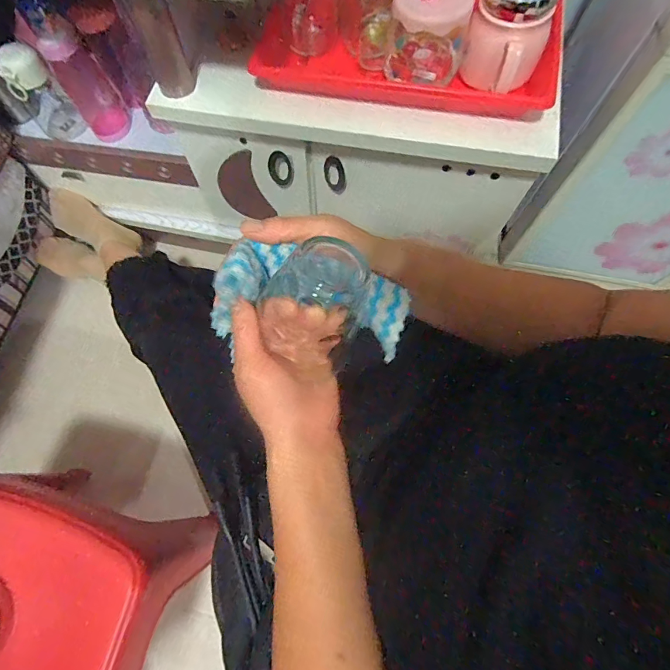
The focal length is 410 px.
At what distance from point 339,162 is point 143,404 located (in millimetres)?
624

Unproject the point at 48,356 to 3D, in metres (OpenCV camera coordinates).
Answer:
(-0.599, 0.044, 0.801)

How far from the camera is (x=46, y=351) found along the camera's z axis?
0.800m

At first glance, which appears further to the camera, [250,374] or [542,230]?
[542,230]

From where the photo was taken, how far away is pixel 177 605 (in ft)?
2.261

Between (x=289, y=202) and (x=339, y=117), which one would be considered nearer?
(x=339, y=117)

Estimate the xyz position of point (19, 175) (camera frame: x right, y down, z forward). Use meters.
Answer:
(-0.615, -0.309, 0.726)

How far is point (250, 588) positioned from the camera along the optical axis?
0.325 meters

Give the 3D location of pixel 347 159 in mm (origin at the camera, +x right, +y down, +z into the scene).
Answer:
(16, -260, 593)

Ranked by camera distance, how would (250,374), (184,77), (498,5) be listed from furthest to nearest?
(184,77), (498,5), (250,374)

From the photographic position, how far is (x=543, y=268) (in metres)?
0.867

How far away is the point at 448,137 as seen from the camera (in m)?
0.499

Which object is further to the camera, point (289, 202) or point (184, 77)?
point (289, 202)

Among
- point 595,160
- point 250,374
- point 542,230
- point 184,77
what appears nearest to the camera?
point 250,374

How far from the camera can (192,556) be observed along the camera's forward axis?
0.542m

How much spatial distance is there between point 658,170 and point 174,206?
2.657 ft

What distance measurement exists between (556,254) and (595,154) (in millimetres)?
258

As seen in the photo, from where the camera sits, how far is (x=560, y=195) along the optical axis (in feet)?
2.261

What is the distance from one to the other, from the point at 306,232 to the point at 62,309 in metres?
0.774

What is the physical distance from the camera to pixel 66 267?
82.3cm

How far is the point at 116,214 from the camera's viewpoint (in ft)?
2.730

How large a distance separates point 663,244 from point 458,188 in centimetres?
40.6

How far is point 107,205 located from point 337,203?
1.653ft
